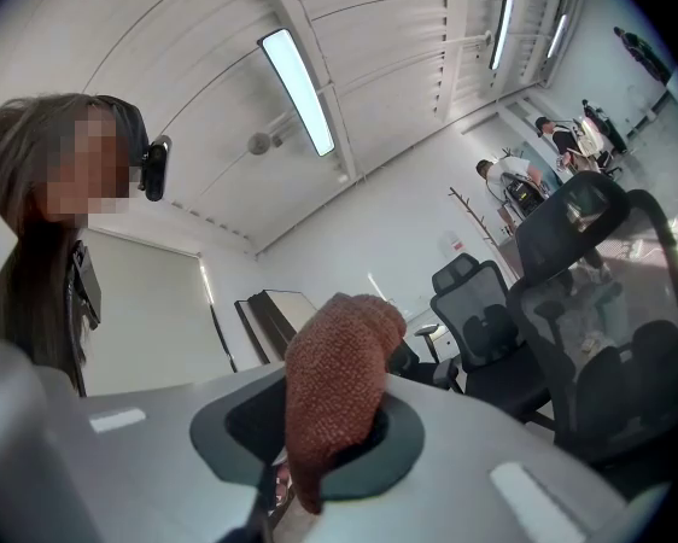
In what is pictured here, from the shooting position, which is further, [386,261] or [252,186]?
[386,261]

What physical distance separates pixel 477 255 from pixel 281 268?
285.9cm

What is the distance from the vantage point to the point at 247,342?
67.60 inches

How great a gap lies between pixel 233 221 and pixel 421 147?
3.24m

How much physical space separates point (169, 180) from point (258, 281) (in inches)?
69.53

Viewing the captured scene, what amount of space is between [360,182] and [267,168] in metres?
1.50

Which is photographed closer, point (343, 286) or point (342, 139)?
point (342, 139)

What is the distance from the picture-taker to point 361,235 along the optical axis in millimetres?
2657

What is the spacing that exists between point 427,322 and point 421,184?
79.09 inches

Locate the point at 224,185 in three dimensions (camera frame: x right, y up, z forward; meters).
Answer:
(-1.290, 1.009, 1.748)

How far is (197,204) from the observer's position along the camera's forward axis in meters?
1.70

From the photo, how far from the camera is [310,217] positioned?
9.489ft

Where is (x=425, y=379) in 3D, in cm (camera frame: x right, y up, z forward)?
(65.5, -79.2, 120.1)

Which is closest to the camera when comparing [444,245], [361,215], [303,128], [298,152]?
[303,128]

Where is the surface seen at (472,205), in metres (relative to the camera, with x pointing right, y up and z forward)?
(1.946, 0.937, 2.314)

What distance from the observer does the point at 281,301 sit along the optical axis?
2015 mm

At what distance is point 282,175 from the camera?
2137mm

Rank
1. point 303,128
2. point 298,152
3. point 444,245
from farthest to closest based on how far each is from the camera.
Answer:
point 444,245 > point 298,152 > point 303,128

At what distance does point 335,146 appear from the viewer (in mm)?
2059

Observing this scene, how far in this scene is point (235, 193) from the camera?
193.9 centimetres

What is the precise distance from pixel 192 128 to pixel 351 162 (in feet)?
6.34

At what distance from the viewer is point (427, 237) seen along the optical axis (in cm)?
241.8

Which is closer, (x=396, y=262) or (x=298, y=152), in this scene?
(x=298, y=152)
